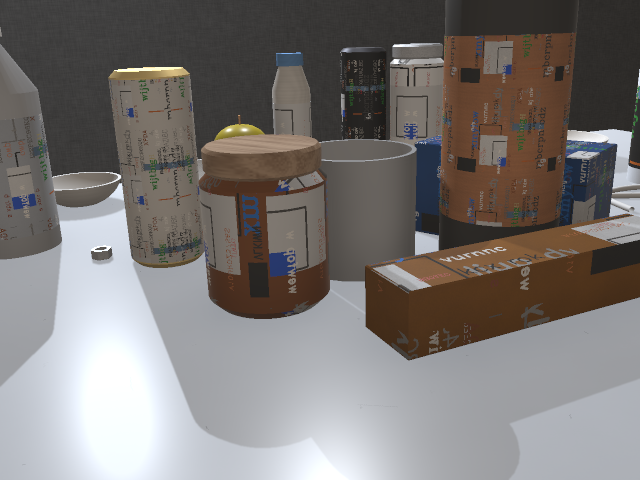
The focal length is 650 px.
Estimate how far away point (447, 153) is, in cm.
40.2
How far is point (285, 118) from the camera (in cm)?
71.8
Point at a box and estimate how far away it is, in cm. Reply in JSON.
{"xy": [502, 285], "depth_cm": 33.0}
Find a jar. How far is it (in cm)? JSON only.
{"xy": [265, 224], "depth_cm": 34.5}
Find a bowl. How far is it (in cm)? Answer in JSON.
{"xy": [84, 194], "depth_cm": 60.1}
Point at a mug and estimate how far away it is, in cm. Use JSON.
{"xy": [369, 203], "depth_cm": 40.3}
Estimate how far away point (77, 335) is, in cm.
35.6
